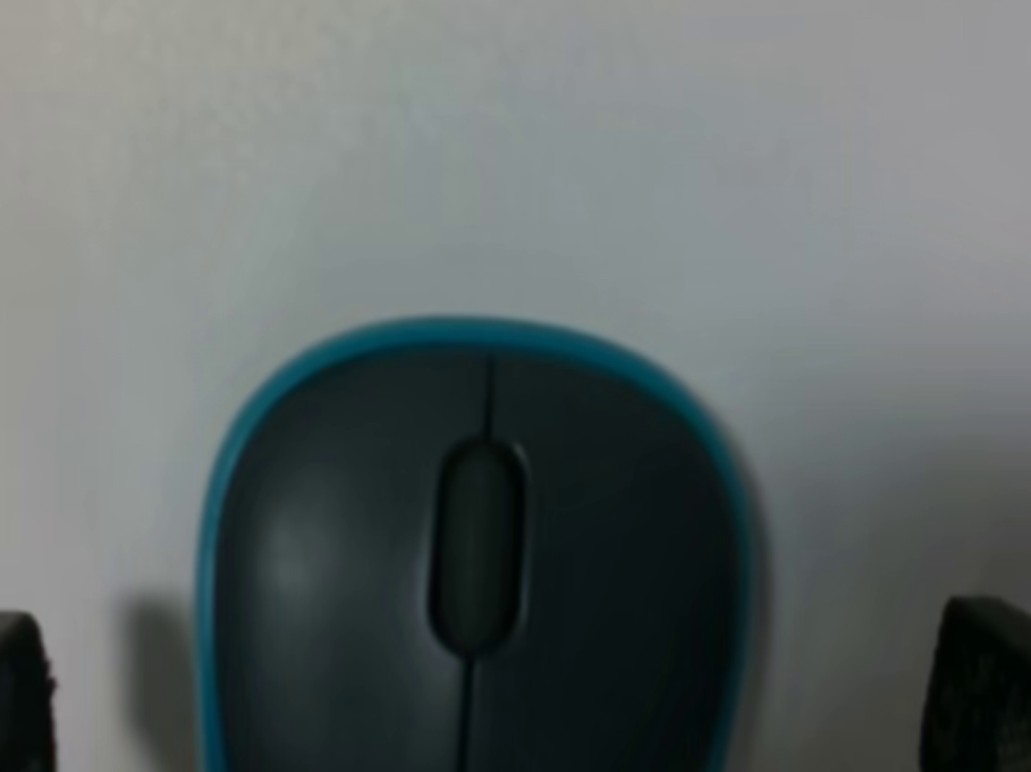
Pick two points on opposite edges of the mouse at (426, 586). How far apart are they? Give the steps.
Physical size: about 5.8 cm
Edges: (199, 586), (748, 586)
Apparent size = 748 - 199 = 549 px
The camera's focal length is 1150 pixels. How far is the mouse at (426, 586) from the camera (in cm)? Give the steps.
Depth = focal length * physical size / apparent size = 1150 * 5.8 / 549 = 12.1 cm
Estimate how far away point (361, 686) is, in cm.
11.4
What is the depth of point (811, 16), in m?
0.12
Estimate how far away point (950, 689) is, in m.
0.11
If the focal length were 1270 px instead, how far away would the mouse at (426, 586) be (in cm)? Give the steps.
Depth = focal length * physical size / apparent size = 1270 * 5.8 / 549 = 13.4 cm
